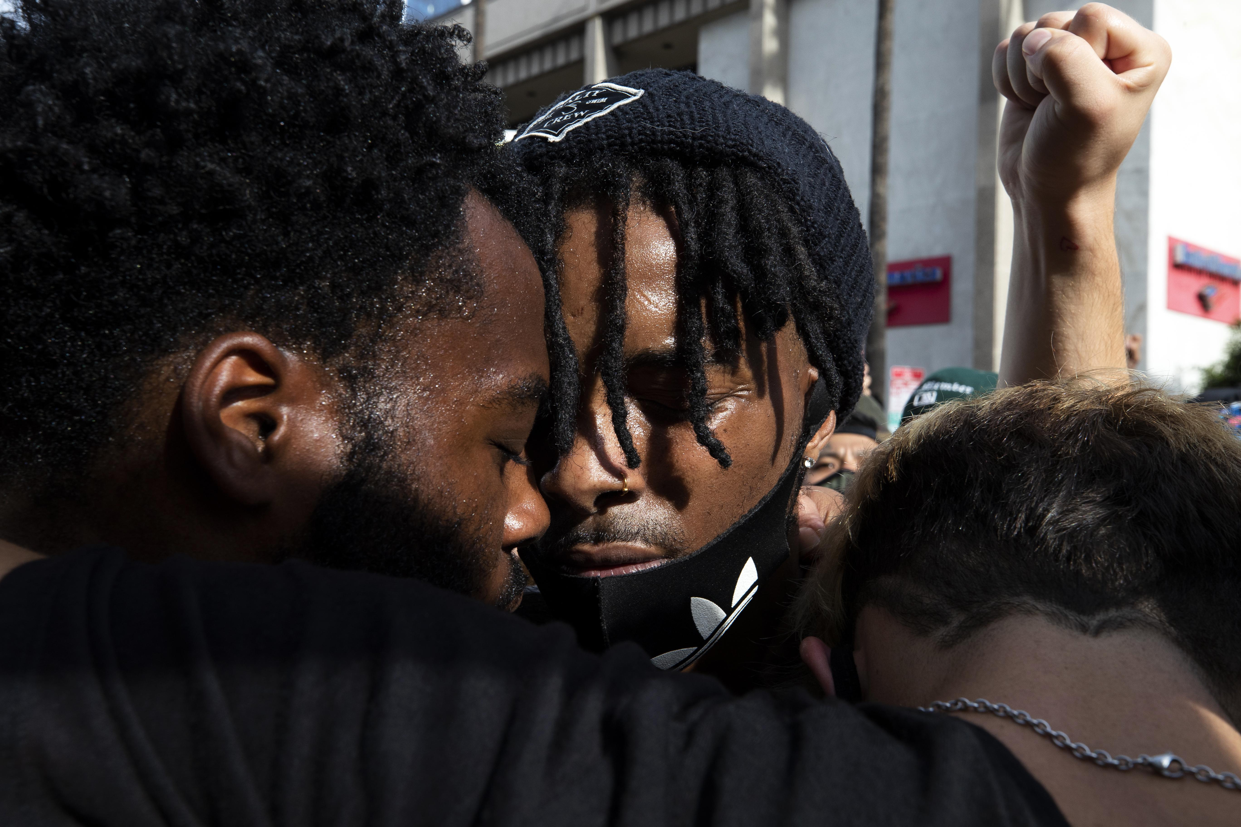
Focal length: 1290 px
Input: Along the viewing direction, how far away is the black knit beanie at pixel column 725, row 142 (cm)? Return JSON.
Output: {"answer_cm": 55.5}
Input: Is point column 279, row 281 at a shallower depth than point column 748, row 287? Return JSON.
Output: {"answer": true}
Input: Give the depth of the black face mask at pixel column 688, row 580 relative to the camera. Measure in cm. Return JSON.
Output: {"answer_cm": 53.9}
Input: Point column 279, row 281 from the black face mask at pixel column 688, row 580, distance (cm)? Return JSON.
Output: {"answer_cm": 22.4}
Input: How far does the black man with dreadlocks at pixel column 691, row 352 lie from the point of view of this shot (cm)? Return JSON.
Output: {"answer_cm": 53.9}
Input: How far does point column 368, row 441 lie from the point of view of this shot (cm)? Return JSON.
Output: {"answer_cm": 39.9}
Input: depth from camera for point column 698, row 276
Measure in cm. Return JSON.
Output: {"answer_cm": 54.6}
